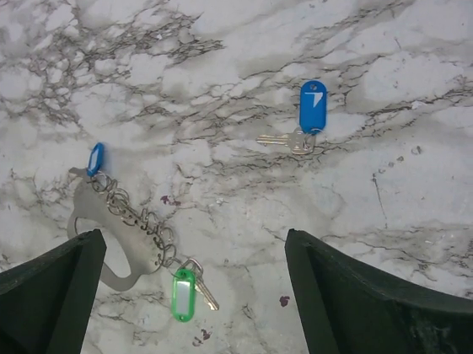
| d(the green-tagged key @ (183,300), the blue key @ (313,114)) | 20.5 cm. |
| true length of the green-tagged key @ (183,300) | 4.8 cm. |
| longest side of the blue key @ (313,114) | 4.8 cm. |
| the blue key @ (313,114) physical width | 2.1 cm. |
